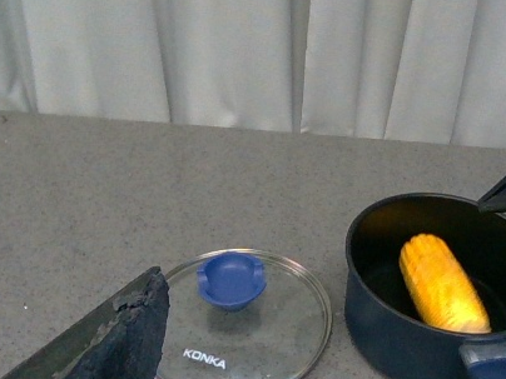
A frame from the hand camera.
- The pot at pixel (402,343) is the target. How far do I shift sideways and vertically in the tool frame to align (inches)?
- Move 1.8 in to the right and 8.2 in down.
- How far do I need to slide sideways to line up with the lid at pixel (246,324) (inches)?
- That's 3.1 in to the left.
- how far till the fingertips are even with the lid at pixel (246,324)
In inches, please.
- 9.5 in more.
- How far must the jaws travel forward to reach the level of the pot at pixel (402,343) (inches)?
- About 7.1 in.
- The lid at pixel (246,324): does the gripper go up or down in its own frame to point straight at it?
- Go down.
